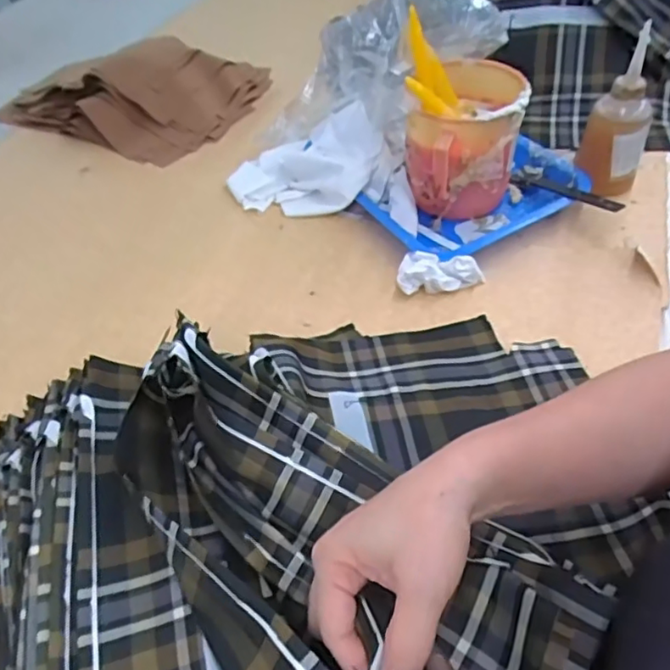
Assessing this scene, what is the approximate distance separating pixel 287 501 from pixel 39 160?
24.75 inches

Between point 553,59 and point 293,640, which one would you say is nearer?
point 293,640

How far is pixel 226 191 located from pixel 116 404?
0.344 metres

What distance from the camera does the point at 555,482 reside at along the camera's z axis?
317 millimetres

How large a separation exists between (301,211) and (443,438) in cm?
34.4

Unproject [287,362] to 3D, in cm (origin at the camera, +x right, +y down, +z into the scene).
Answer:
(-3.7, 2.1, 45.8)

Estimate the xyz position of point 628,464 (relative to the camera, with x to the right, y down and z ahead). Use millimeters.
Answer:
(159, 70, 321)

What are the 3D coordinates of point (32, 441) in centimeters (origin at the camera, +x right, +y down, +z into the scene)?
(-22.4, 7.9, 43.8)

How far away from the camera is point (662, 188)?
0.641 m

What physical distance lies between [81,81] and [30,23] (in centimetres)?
69.4

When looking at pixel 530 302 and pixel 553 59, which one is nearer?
pixel 530 302

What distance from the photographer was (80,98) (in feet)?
2.614

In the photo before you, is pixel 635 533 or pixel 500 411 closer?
pixel 635 533

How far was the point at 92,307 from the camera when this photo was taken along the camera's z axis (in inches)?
23.10

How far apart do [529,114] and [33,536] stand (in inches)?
27.95

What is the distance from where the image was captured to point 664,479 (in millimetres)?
325

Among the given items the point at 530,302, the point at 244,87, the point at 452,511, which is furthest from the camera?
the point at 244,87

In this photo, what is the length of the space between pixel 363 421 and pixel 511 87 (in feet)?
1.311

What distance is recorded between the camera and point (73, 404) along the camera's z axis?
1.451ft

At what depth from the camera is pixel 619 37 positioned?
29.23 inches

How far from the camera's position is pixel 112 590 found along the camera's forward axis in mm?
368

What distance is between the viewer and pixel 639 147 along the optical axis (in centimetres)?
61.2

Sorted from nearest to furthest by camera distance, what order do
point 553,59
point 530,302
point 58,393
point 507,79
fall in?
1. point 58,393
2. point 530,302
3. point 507,79
4. point 553,59
